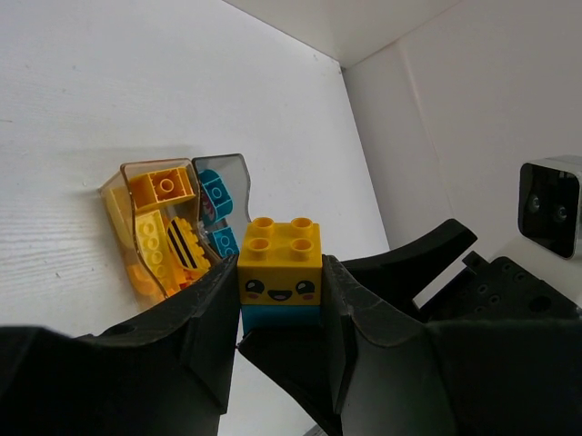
What's the minimum gripper opening that fits around the yellow smiley-face brick at (279, 258)? I'd estimate 3.1 centimeters.
How far from the camera would you say the yellow smiley-face brick at (279, 258) is? Looks like 13.4 centimeters.
